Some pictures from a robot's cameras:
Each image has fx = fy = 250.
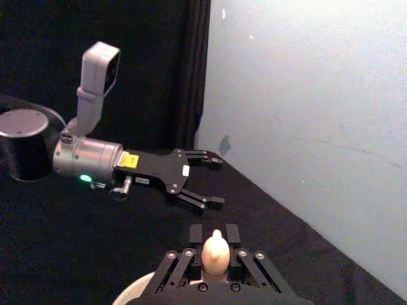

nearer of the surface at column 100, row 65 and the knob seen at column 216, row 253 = knob seen at column 216, row 253
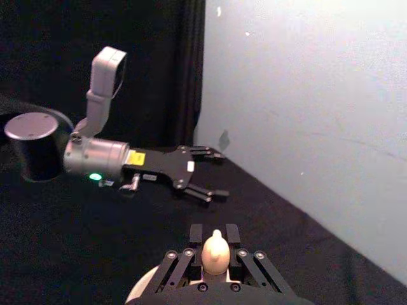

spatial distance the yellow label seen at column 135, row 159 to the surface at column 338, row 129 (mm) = 364
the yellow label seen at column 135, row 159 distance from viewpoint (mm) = 352
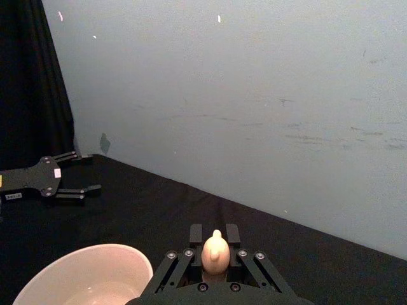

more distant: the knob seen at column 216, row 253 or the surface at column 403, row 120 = surface at column 403, row 120
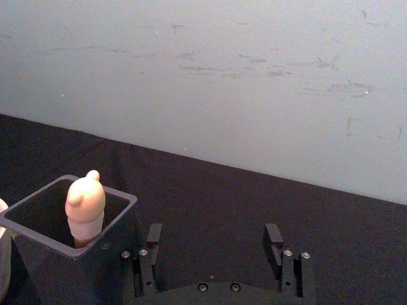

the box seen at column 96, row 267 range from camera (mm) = 135
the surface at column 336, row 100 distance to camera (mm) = 344
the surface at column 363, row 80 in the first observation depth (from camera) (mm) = 404
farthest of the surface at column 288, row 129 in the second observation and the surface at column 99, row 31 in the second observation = surface at column 99, row 31 in the second observation
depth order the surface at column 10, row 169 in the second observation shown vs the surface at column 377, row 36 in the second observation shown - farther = surface at column 10, row 169 in the second observation shown
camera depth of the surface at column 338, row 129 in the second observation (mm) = 458
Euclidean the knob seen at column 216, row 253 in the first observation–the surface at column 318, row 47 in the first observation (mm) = 488
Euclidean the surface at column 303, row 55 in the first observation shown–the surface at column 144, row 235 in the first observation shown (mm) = 466
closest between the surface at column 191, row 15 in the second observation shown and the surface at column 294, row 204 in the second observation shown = surface at column 294, row 204 in the second observation shown
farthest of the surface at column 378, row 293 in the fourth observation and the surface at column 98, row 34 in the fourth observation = surface at column 98, row 34 in the fourth observation
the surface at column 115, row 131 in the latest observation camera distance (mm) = 519
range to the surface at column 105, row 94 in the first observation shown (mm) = 263
